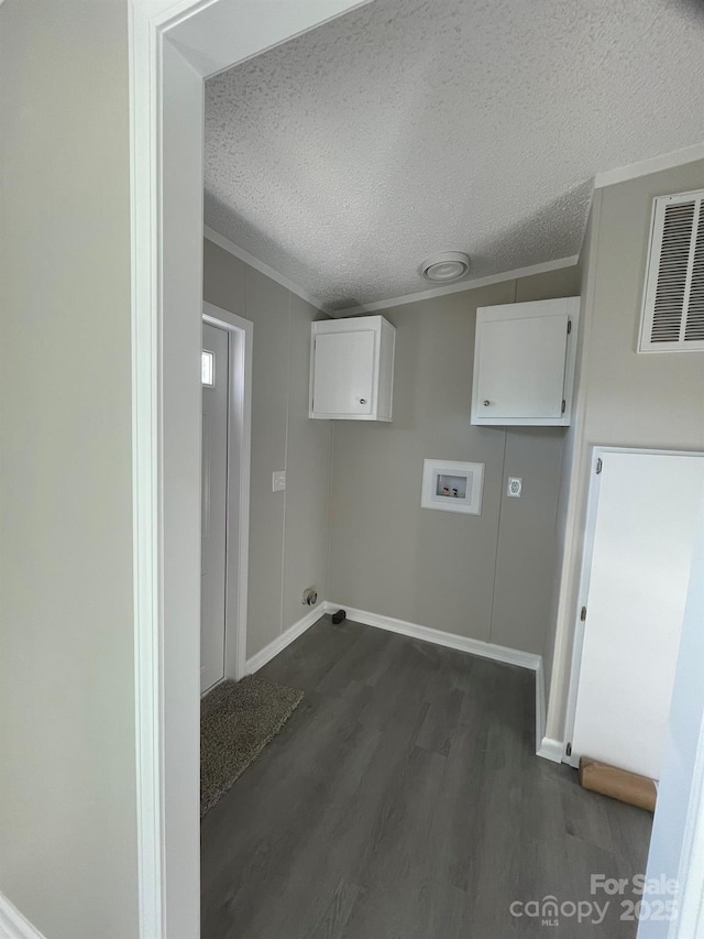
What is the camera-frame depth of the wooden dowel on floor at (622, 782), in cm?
154.7
